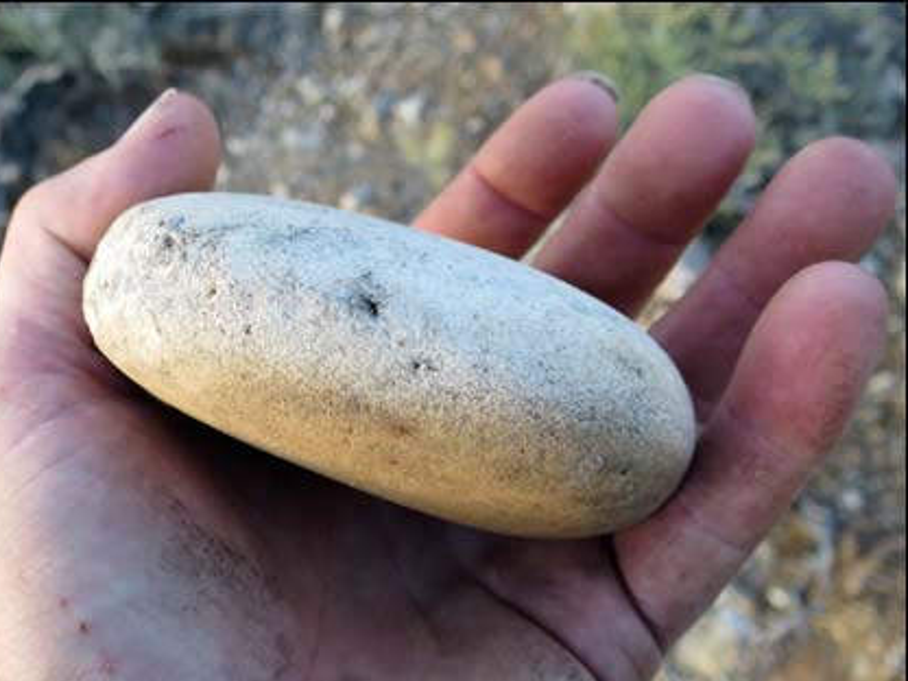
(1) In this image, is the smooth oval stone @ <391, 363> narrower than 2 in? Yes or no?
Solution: yes
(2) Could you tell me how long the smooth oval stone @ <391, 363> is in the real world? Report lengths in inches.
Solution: 3.3 in
